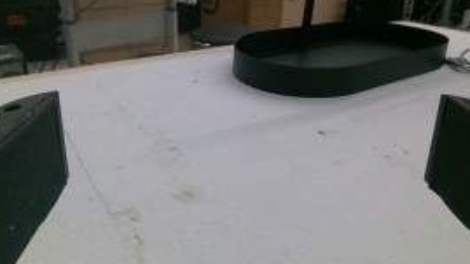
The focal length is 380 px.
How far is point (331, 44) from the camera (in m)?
0.572
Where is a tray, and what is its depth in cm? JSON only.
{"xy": [278, 53], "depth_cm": 52.2}
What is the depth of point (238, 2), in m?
2.000
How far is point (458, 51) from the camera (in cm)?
54.0
